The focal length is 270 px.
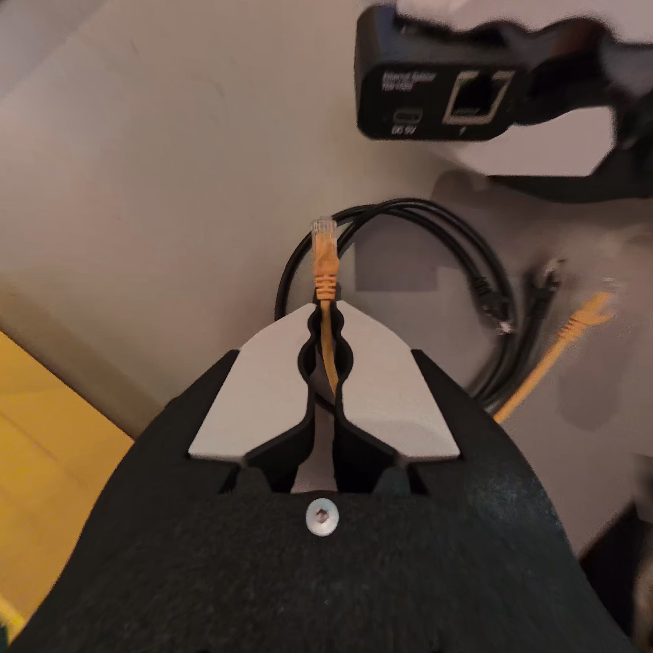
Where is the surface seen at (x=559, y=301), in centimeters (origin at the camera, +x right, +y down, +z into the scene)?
(15.6, -1.7, 18.4)

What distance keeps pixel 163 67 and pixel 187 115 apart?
0.134ft

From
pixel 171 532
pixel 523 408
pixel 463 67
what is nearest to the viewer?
pixel 171 532

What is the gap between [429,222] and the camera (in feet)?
0.60

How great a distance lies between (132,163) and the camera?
197 millimetres

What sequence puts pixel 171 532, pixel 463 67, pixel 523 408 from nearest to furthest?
pixel 171 532, pixel 463 67, pixel 523 408

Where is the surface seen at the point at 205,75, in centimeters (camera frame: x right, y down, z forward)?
(-8.7, -18.1, 19.8)

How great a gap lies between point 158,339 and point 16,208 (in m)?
0.14

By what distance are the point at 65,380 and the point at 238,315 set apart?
0.13 metres

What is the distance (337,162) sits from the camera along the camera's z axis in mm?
192

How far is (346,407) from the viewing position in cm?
7.4

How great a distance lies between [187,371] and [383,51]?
193 mm

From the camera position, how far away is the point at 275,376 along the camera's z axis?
84 millimetres

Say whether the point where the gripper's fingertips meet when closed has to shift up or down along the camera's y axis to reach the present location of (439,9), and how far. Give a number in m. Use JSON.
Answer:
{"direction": "up", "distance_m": 0.089}

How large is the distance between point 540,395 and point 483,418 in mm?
152

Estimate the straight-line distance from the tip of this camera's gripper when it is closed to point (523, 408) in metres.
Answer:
0.15

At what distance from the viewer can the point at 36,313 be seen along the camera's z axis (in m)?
0.19

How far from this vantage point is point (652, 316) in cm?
18.1

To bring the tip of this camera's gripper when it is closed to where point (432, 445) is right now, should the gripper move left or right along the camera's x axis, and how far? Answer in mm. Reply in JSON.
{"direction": "right", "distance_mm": 26}

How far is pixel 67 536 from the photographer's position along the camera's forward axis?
11.1cm

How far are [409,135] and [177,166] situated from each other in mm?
175

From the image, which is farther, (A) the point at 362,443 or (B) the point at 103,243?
(B) the point at 103,243

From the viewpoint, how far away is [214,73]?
198 millimetres

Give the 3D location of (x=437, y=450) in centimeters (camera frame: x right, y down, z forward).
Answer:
(2.6, 2.9, 6.4)

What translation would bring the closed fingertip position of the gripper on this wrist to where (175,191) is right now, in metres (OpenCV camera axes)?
(-0.106, -0.087, 0.052)

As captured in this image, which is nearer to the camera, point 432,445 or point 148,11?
point 432,445

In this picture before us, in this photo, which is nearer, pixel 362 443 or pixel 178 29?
pixel 362 443
